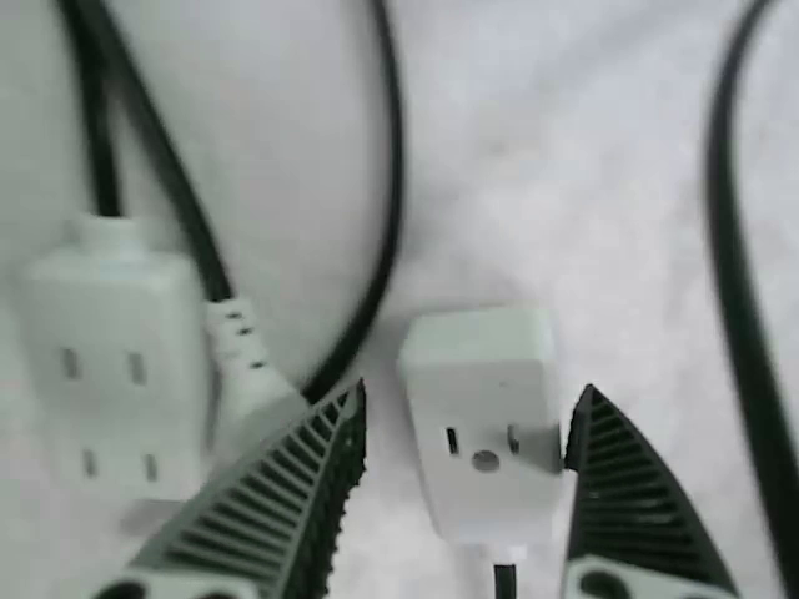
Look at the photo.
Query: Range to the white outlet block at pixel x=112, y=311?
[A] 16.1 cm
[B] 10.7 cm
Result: [B] 10.7 cm
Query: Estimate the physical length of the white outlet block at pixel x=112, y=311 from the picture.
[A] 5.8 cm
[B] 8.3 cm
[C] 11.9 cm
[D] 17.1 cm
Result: [A] 5.8 cm
